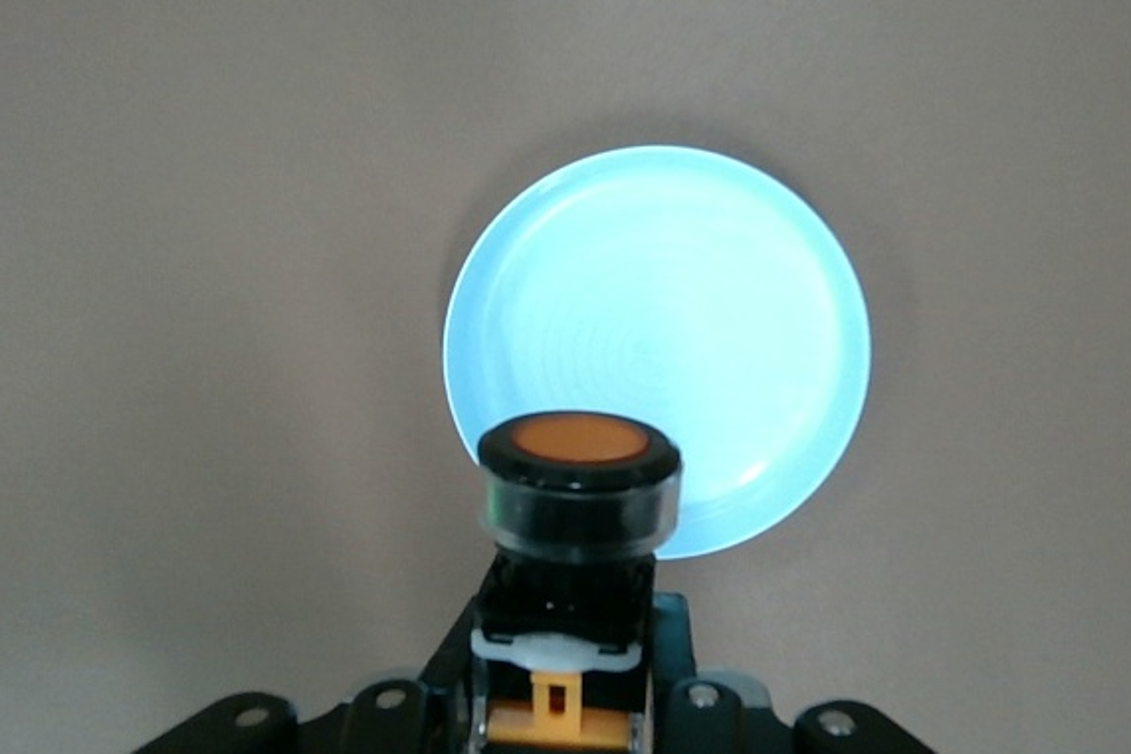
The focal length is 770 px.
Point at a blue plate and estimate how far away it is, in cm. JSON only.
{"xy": [656, 285], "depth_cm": 34.3}
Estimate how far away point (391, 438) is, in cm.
36.3
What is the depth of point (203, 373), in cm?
35.6
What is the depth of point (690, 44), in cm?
32.0
